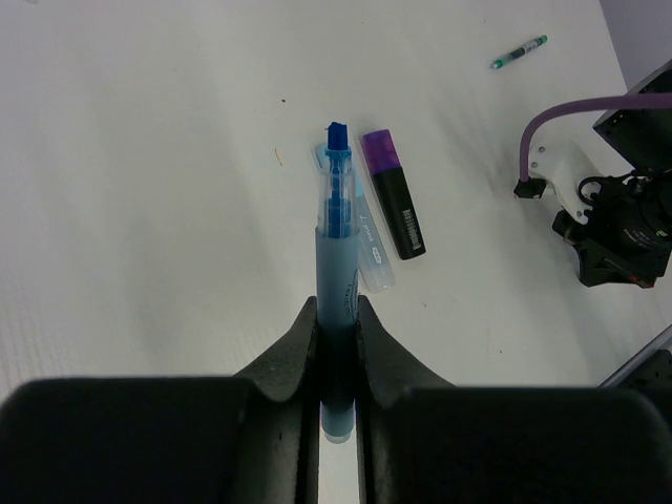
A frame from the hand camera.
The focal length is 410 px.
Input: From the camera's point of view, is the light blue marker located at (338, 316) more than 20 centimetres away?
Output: nope
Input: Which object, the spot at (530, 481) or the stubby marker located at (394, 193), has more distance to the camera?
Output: the stubby marker located at (394, 193)
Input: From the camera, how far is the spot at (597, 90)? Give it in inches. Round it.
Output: 22 inches
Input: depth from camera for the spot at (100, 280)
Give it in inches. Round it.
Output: 9 inches
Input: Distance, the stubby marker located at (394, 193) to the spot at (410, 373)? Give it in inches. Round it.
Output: 10 inches
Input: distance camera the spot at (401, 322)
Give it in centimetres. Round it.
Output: 33 centimetres
